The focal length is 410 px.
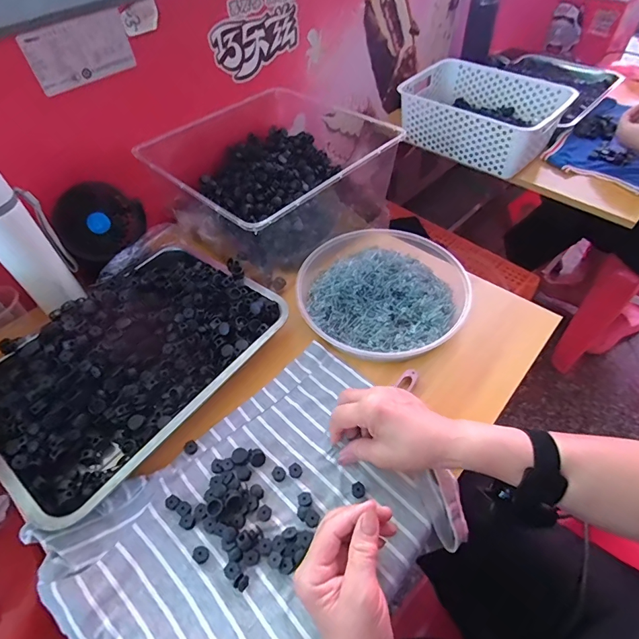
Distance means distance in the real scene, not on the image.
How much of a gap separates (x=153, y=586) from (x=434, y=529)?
266 mm

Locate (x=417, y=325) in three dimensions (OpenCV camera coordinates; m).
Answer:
(0.126, 0.007, 0.525)

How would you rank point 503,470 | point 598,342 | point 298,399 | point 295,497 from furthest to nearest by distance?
point 598,342, point 298,399, point 295,497, point 503,470

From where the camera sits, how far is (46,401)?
44.8 centimetres

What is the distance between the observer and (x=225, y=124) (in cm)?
82.5

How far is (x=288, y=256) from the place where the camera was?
61.0cm

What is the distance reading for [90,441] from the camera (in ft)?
1.447

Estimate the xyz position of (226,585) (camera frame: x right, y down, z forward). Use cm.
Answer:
(-8.4, 24.1, 36.8)

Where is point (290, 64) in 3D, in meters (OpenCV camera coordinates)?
(-0.052, -0.450, 0.719)

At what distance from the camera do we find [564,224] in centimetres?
102.4

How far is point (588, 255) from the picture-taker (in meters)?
1.307

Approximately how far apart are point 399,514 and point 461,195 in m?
1.345

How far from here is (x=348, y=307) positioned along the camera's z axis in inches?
21.29

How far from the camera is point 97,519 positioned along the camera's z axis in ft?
1.321

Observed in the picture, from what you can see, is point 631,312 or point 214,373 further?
point 631,312

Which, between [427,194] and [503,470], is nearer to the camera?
[503,470]

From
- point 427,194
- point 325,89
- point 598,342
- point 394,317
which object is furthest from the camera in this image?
point 427,194

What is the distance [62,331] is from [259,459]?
0.275 metres

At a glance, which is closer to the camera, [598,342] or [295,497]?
[295,497]

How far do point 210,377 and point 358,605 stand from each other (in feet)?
0.942

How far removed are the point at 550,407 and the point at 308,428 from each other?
33.05 inches

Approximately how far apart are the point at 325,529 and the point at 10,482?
0.316 metres

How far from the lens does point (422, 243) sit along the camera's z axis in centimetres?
60.3
